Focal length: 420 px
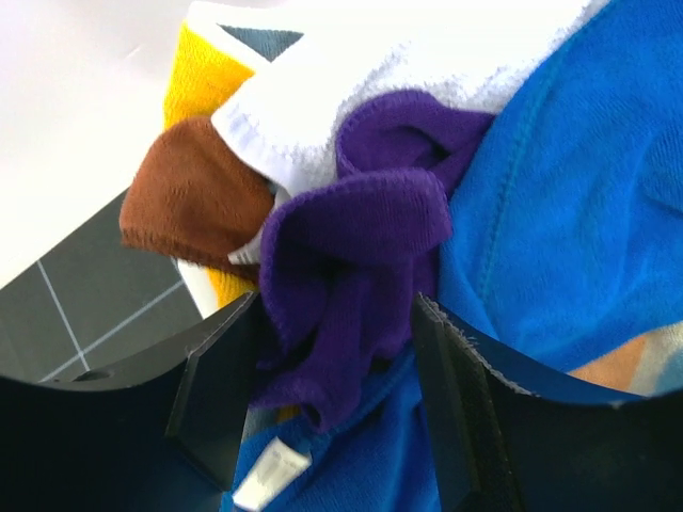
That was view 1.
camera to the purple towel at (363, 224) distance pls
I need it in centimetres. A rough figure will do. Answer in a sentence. The depth is 13 centimetres.
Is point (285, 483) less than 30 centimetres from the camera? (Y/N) Y
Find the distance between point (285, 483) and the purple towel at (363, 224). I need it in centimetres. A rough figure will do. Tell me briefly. roughly 9 centimetres
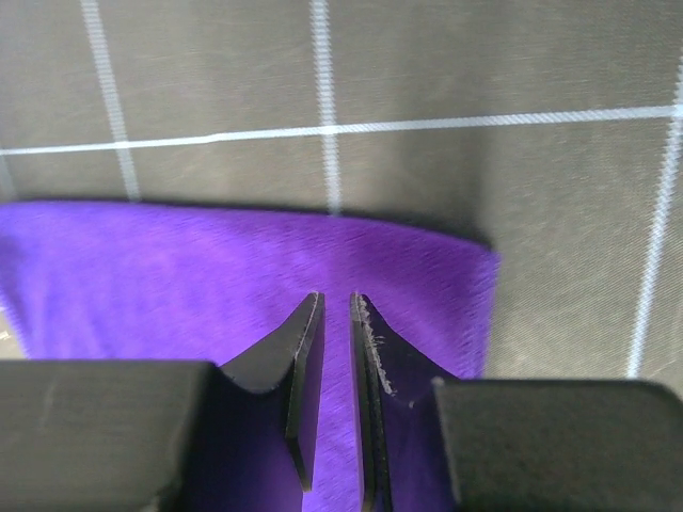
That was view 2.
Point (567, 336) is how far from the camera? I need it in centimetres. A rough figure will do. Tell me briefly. Somewhere near 14 centimetres.
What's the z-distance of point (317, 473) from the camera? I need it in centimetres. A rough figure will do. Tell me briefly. Depth: 21 centimetres.
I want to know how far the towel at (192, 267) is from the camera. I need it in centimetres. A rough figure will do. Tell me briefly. 20 centimetres from the camera.
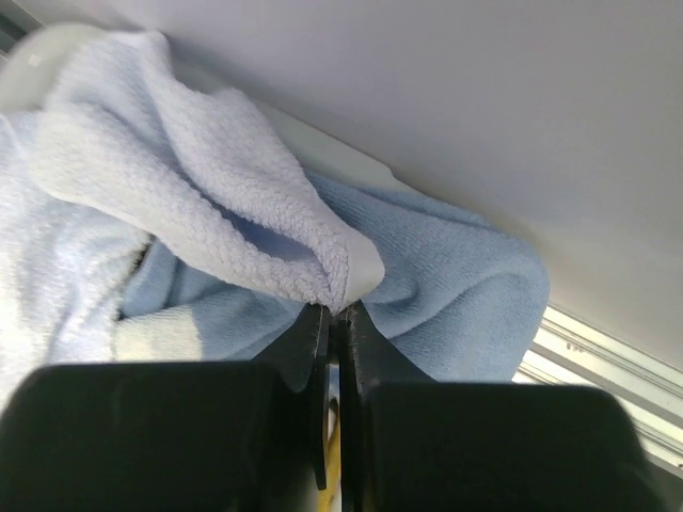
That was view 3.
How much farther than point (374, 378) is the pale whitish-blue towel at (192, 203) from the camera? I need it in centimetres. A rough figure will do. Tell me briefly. Looks like 8 centimetres.
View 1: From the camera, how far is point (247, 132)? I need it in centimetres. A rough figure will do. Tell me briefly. 15 centimetres from the camera.
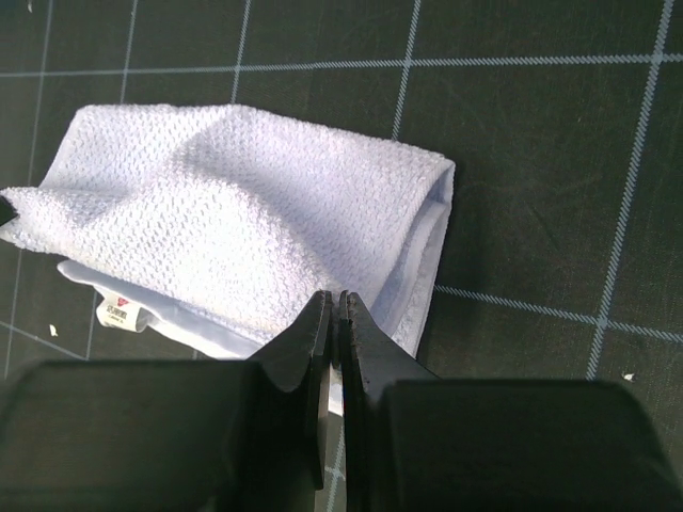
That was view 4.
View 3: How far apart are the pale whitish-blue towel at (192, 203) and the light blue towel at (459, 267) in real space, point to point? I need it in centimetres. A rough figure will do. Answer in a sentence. My estimate is 11 centimetres.
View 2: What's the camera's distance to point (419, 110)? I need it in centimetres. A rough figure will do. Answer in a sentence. Point (419, 110) sits about 14 centimetres away.
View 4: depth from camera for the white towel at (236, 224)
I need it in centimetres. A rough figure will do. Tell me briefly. Around 18 centimetres.
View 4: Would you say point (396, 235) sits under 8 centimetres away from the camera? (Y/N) N
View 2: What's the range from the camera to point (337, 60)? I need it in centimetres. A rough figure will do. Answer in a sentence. It's roughly 14 centimetres from the lens.
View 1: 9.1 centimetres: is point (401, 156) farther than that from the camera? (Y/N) Y
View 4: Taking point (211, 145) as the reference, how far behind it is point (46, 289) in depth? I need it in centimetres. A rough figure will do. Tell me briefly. Around 11 centimetres, I think.
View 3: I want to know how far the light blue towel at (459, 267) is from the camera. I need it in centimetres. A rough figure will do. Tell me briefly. About 17 centimetres.
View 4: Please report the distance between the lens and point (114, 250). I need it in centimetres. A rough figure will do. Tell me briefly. Approximately 20 centimetres.
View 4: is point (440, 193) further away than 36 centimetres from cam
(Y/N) N
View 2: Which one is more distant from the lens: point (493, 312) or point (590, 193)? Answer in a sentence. Point (493, 312) is farther.
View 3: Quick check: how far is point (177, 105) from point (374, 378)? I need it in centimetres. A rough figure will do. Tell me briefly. Somewhere around 14 centimetres.
